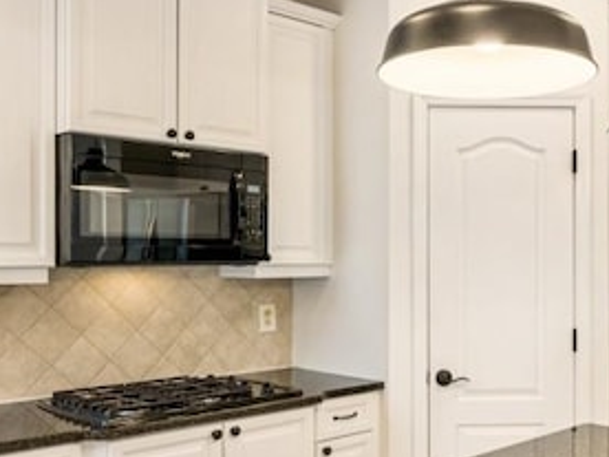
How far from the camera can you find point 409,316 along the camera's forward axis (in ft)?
10.5

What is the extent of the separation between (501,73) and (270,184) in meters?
1.90

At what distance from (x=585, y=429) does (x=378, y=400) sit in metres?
1.15

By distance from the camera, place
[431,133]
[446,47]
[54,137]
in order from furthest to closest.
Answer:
1. [431,133]
2. [54,137]
3. [446,47]

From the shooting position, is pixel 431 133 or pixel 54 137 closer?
pixel 54 137

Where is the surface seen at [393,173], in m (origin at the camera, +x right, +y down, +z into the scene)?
(0.36, -0.22, 3.22)

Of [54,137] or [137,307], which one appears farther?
[137,307]

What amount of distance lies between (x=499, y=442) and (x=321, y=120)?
1.51 m

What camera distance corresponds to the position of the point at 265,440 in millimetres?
2864

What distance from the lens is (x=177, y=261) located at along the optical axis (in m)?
2.90

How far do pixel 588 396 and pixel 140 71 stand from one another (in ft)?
6.64

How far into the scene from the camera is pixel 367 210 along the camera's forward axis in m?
3.34

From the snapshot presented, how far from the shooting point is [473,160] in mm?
3161

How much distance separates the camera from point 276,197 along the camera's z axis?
3315 mm

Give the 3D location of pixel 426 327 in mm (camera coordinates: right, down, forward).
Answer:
(488, 394, 3185)

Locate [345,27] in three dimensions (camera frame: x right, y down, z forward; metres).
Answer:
(0.18, -0.85, 3.49)

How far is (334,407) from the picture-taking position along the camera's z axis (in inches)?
121

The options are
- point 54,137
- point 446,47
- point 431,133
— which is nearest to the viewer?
point 446,47

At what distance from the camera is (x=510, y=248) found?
312 centimetres

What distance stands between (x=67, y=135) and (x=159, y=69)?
40 centimetres

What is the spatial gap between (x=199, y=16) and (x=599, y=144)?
5.12 ft

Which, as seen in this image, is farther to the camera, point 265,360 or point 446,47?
point 265,360

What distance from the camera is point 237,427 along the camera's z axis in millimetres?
2779
